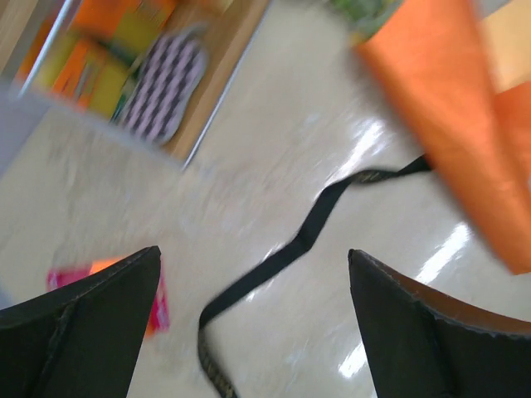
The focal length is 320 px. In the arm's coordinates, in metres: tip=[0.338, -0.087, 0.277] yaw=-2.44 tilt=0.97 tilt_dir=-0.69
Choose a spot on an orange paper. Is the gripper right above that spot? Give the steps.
Orange paper: pixel (426, 57)
Spot straight below the gripper: (314, 243)
Error right in the image: about 0.124 m
Error up in the image: about 0.192 m
Image right, in the arm's axes = (cos(yaw), sin(yaw)) = (cos(-2.44), sin(-2.44)) = (-0.764, -0.645)
Image up, in the arm's axes = (-sin(yaw), cos(yaw)) = (0.645, -0.764)
Move = error right * image right + error up * image up = 0.124 * (-0.764, -0.645) + 0.192 * (0.645, -0.764) = (0.029, -0.227) m
New position = tip + move = (0.338, -0.087) + (0.029, -0.227) = (0.367, -0.314) m
Length of the move = sqrt(0.029^2 + (-0.227)^2) = 0.229 m
Lined up (within 0.02 m)? 0.229 >= 0.02, so no
